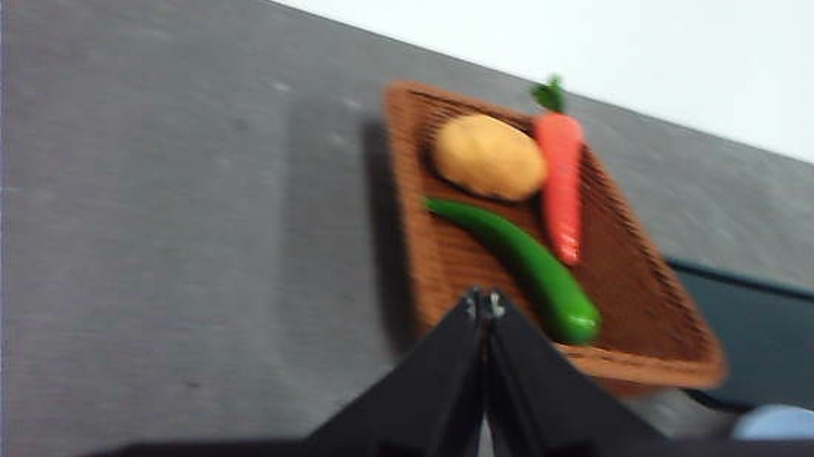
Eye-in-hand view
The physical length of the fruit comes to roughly 9.6 cm.
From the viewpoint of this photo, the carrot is 52.7 cm away.
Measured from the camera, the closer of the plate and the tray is the plate.
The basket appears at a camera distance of 45.2 cm.
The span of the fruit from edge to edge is 6.2 cm.
